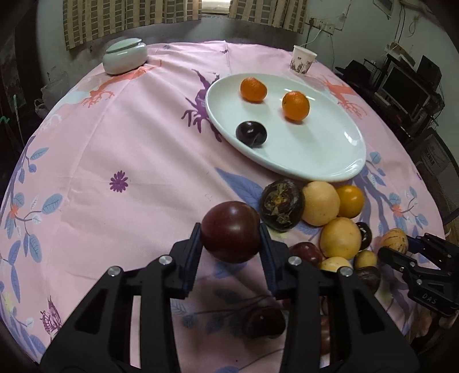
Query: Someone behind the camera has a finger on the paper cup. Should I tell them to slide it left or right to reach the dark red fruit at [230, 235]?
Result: Left
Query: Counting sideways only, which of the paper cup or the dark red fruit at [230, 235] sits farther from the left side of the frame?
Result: The paper cup
